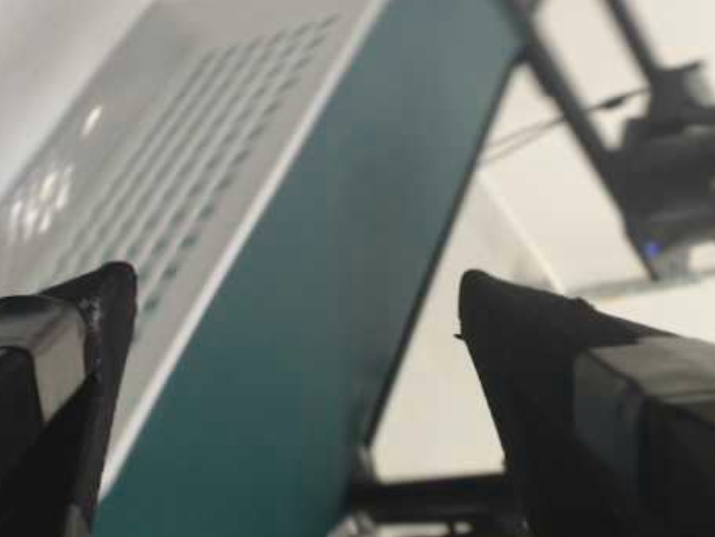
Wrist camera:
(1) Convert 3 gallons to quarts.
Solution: 12 quarts
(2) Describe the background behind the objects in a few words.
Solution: Pale, off-white surfaces
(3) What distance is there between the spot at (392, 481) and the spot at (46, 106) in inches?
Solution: 11.4 in.
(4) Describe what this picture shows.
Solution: A blurry close-up shows two dark gripper fingers in front of a large object with a teal side and a pale face with rows of slots, with black equipment against a pale background.
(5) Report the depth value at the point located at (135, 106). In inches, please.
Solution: 19.9 in.
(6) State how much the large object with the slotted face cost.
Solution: I can't tell its price from the photo.
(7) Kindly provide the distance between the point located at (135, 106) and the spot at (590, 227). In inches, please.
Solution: 67.2 in.
